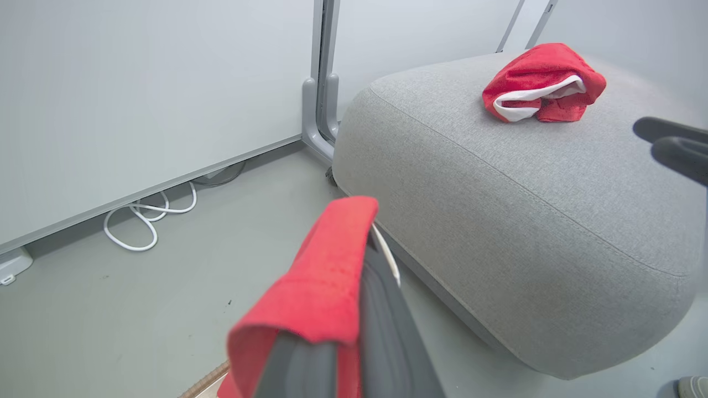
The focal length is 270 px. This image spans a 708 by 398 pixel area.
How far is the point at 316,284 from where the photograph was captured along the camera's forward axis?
0.210ft

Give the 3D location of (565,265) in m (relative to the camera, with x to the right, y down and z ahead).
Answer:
(0.240, 0.084, 0.299)

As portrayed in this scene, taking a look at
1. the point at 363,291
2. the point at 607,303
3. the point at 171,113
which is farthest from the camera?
the point at 171,113

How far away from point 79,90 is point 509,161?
2.116 ft

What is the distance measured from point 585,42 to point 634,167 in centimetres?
107.9

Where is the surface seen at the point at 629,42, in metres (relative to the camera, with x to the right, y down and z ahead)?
(1.040, -0.559, 0.954)

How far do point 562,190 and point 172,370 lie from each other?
0.618m

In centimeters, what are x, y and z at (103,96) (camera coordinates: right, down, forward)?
(-41.3, -15.6, 42.7)

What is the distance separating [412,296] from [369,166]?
28.6cm

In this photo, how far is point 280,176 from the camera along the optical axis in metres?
0.767

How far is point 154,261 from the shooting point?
1.769ft

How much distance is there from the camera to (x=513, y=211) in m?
0.330

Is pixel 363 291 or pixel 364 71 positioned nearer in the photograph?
pixel 363 291

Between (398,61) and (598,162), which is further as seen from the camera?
(398,61)

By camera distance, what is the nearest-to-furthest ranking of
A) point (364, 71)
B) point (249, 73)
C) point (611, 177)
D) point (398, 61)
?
point (611, 177) < point (249, 73) < point (364, 71) < point (398, 61)

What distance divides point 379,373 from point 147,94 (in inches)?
23.63

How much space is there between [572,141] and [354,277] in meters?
0.436

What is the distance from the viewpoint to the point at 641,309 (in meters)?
0.265

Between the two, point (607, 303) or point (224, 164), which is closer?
point (607, 303)

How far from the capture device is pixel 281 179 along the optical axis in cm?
75.7

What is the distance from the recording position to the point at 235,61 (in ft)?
1.785

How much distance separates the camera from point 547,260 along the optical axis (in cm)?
31.0

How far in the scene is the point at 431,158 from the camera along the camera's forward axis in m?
0.396
